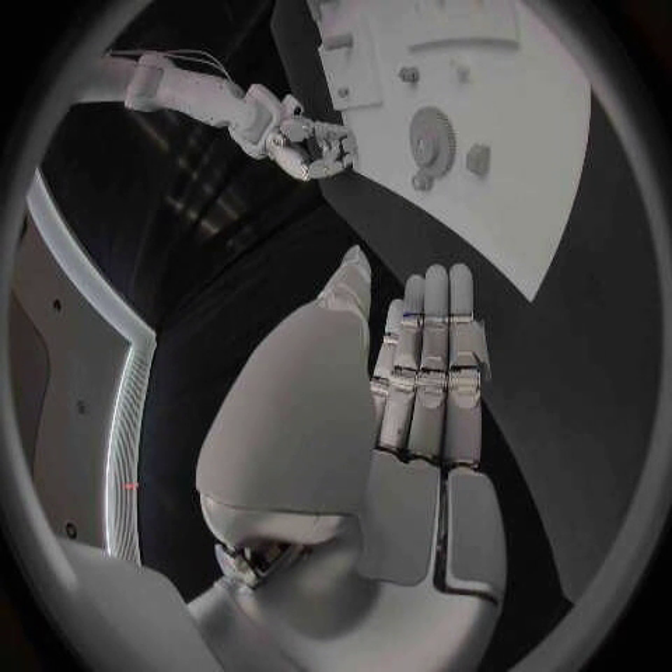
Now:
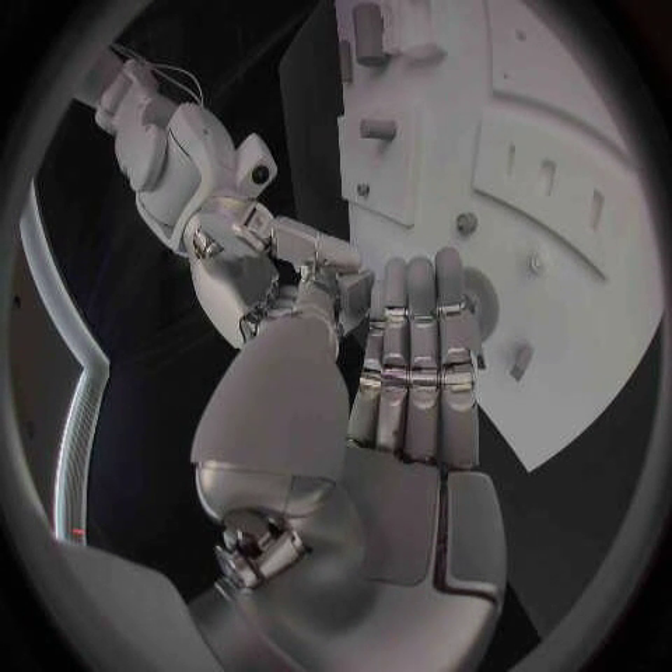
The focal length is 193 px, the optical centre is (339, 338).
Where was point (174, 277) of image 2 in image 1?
[206, 242]
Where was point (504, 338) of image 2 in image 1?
[465, 151]
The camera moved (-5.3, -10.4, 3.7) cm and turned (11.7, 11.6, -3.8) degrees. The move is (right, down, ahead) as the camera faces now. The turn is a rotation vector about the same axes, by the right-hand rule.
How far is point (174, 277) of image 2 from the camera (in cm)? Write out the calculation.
Match in image 1: (206, 242)
Lens distortion: too large to triangulate
Depth ≈ 122.2 cm
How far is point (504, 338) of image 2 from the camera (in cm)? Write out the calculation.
Match in image 1: (465, 151)
Lens distortion: too large to triangulate
Depth ≈ 13.7 cm
